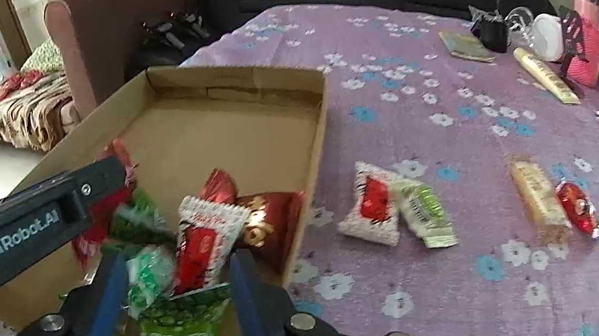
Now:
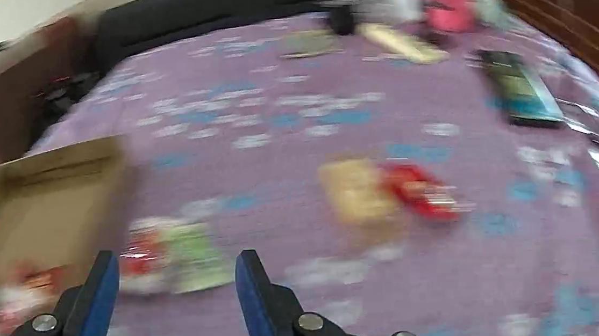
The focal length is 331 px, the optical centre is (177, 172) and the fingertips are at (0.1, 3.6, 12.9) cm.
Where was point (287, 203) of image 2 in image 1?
[486, 185]
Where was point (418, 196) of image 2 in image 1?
[584, 212]
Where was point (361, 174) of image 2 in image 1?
[541, 179]
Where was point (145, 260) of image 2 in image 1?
[381, 205]
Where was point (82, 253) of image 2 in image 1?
[313, 184]
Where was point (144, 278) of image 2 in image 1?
[379, 224]
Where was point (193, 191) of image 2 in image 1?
[395, 149]
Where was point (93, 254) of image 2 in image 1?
[317, 187]
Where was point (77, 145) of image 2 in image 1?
[265, 69]
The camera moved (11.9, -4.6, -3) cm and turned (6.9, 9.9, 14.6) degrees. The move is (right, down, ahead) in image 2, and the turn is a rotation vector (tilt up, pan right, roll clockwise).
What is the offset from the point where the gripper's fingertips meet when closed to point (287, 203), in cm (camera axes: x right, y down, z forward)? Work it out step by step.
In image 1: (486, 185)
Lens distortion: too large to triangulate
Estimated depth ~ 23.9 cm
Right of the camera ~ 8.3 cm
Down from the camera ~ 2.3 cm
From the fingertips = (right, down, depth) - fingertips = (8.3, 2.3, 23.9) - (0.1, 3.6, 12.9) = (8.2, -1.3, 11.0) cm
Between the fingers? no
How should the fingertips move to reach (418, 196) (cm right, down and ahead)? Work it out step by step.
In image 1: (584, 212)
Lens distortion: too large to triangulate
Estimated depth ~ 17.8 cm
Right of the camera ~ 16.1 cm
Down from the camera ~ 1.6 cm
From the fingertips = (right, down, depth) - fingertips = (16.1, 1.6, 17.8) - (0.1, 3.6, 12.9) = (16.0, -2.0, 4.9) cm
Between the fingers? no
